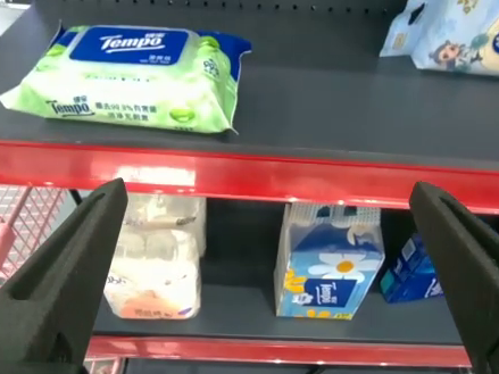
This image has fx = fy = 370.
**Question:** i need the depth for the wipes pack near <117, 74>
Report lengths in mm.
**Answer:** 301 millimetres.

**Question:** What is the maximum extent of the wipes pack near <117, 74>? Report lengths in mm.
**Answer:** 172 millimetres.

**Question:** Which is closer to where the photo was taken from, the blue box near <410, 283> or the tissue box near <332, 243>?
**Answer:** The tissue box.

